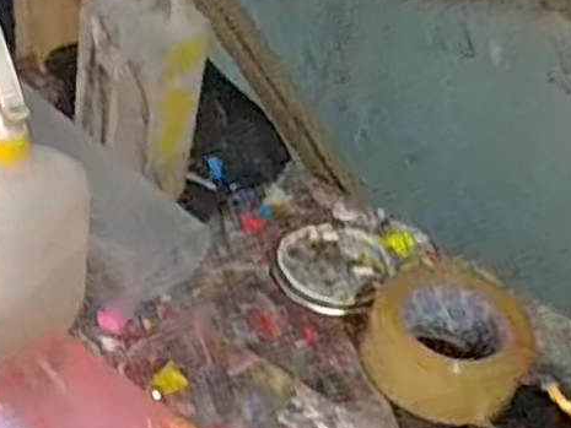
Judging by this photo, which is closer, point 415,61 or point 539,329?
point 539,329

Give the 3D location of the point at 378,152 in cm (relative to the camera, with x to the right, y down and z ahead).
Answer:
(12.0, -8.1, 124.0)

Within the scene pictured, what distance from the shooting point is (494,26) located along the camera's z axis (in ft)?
3.530

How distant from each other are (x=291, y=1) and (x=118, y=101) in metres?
0.515

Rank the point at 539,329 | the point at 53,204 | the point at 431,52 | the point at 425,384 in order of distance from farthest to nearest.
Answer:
the point at 431,52
the point at 539,329
the point at 425,384
the point at 53,204

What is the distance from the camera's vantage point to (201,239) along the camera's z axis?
0.773 m

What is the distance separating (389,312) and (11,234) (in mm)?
295

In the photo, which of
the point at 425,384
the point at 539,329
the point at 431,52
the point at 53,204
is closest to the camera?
the point at 53,204

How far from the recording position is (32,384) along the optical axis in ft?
2.091

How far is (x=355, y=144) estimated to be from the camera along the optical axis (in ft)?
4.114

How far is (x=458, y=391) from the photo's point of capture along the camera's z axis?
2.249 ft

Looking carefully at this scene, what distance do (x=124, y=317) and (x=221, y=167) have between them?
0.220 meters

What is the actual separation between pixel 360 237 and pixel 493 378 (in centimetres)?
19.3

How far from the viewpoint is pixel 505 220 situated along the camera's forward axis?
1.189m

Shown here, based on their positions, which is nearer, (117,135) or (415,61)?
(117,135)

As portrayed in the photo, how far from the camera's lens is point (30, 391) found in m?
0.634

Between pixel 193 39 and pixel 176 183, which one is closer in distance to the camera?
pixel 193 39

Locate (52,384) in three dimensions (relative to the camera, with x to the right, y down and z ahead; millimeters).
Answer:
(-170, 126, 642)

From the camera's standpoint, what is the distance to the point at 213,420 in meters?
0.663

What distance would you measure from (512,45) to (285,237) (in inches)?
16.27

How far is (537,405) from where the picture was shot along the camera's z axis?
0.697m

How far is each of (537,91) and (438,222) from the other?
0.224 m

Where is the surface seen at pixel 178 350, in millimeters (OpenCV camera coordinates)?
(-83, 106, 698)
